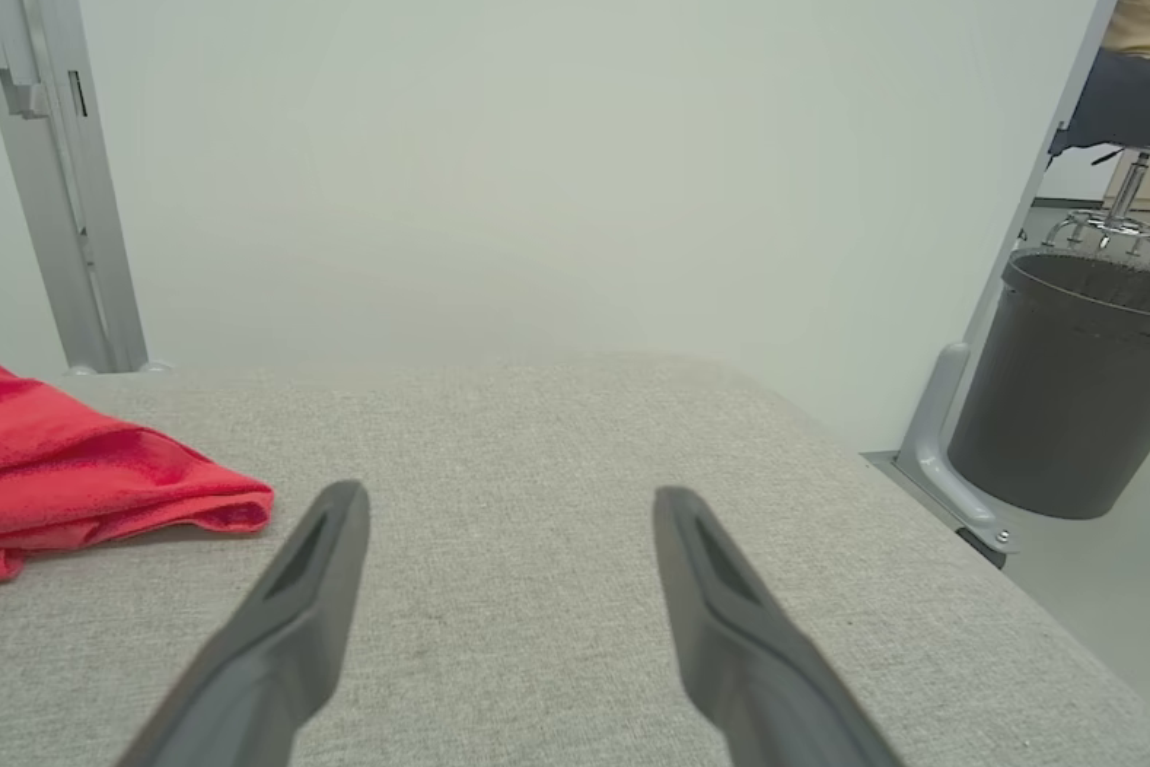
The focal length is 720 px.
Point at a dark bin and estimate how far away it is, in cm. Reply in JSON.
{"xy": [1108, 333], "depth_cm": 86.8}
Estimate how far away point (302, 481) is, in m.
0.318
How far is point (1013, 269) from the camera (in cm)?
90.3
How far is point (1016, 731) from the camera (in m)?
0.234
